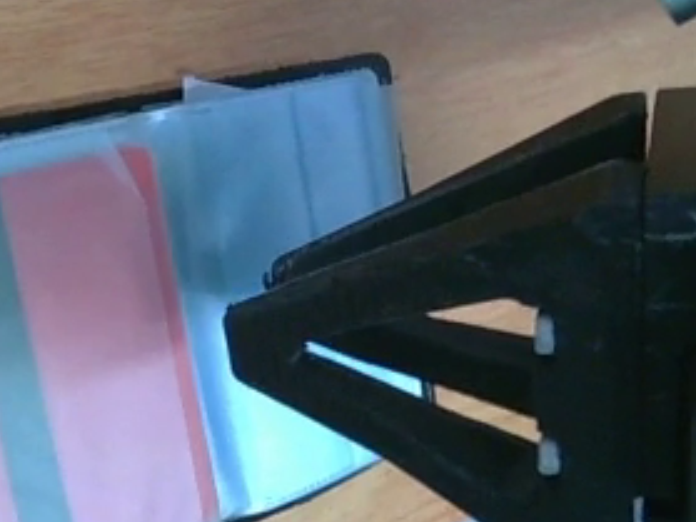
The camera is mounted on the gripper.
Compute the depth difference, the point at column 472, row 41 minus the point at column 397, row 335.
A: 427 mm
B: 199 mm
C: 92 mm
C
Distance from camera: which is greater, the point at column 260, row 78 or the point at column 71, row 285?
A: the point at column 71, row 285
B: the point at column 260, row 78
B
quick q: the point at column 318, row 253 under 290 mm from the cam?
A: No
B: Yes
B
